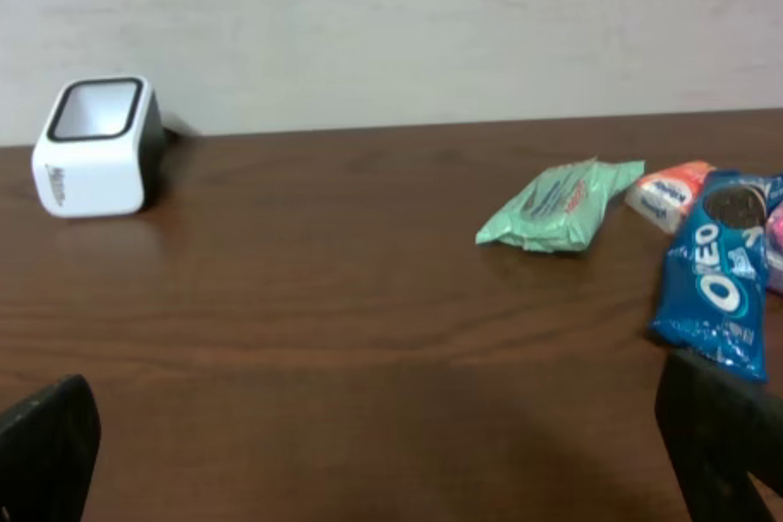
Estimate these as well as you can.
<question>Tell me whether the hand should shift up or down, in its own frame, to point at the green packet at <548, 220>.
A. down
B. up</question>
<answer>A</answer>
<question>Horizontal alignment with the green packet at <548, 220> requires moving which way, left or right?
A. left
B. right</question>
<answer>B</answer>
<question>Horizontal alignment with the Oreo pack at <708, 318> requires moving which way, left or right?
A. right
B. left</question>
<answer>A</answer>
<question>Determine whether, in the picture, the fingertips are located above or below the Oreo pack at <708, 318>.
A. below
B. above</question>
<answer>A</answer>
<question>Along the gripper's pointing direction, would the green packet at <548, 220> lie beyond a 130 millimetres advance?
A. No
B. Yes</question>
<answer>B</answer>
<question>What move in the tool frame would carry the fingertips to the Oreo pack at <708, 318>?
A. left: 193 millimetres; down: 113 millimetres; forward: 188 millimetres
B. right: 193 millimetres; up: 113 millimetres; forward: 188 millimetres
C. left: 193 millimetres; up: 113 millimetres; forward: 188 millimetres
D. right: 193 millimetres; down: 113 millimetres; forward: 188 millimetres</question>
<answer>D</answer>
